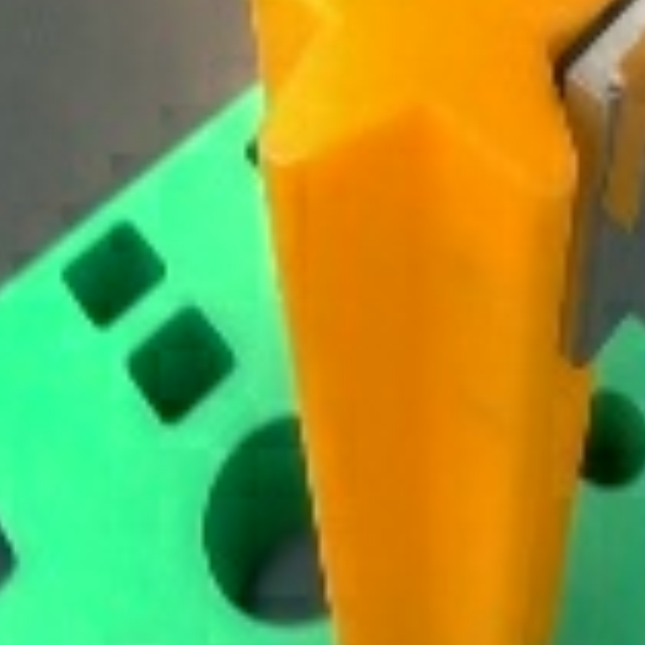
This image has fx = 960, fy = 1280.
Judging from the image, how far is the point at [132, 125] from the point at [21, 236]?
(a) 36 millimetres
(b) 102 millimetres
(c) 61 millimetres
(c) 61 millimetres
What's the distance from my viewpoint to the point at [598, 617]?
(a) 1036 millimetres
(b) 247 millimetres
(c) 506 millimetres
(b) 247 millimetres
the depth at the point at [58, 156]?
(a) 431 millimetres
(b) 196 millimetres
(a) 431 millimetres
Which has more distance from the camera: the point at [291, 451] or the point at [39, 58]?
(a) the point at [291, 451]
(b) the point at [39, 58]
(b) the point at [39, 58]
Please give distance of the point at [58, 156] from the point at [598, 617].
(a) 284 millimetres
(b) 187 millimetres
(a) 284 millimetres
